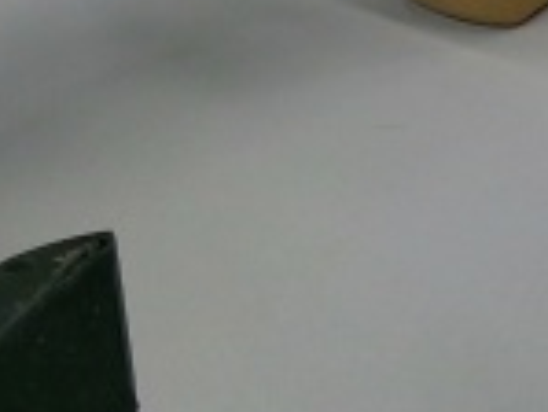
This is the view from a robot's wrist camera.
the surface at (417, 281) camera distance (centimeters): 22.0
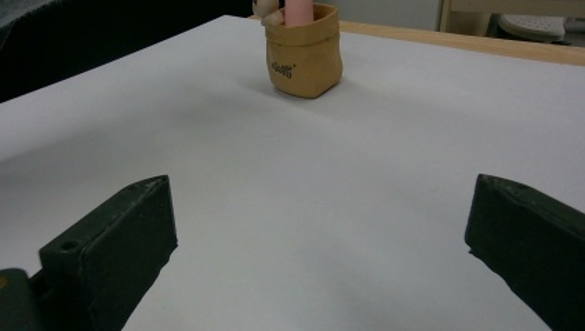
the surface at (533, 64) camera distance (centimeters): 30.3
